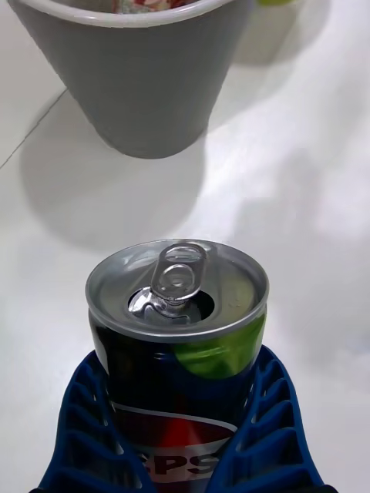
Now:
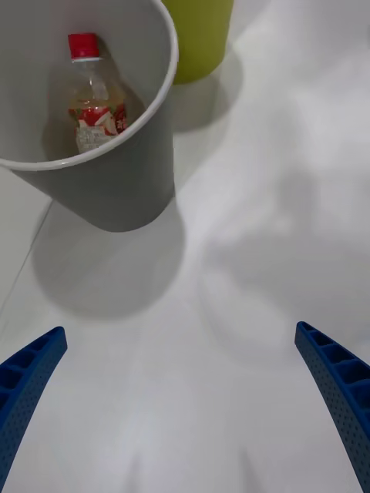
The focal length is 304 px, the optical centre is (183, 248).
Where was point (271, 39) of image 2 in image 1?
out of view
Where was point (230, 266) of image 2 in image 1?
[240, 233]
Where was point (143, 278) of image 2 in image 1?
[142, 216]
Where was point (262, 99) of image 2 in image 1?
[338, 57]
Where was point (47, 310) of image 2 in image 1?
[25, 216]
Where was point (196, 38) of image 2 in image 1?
out of view
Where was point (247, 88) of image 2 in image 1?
[327, 37]
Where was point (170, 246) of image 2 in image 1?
[183, 190]
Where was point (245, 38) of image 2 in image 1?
out of view
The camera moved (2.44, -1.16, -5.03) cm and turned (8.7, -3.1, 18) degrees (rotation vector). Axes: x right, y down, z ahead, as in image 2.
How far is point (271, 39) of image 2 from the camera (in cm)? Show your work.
In image 1: out of view, so can't triangulate
Depth ≈ 50.8 cm
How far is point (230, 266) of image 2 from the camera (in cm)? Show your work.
In image 1: (240, 233)
Lens distortion: small
Corrected for the turn = (240, 233) rotated by (-8.7, 3.1, -18) degrees = (257, 259)
Disparity in x = 257 - 230 = 27 px
Pixels from centre = 257 - 183 = 74 px
Depth = (focal length · move right - pixels from centre · move ahead) / disparity = (304 · 2.44 - 74 · (-5.03)) / 27 = (741.76 - (-372.22)) / 27 = 1113.98 / 27 = 41.3 cm
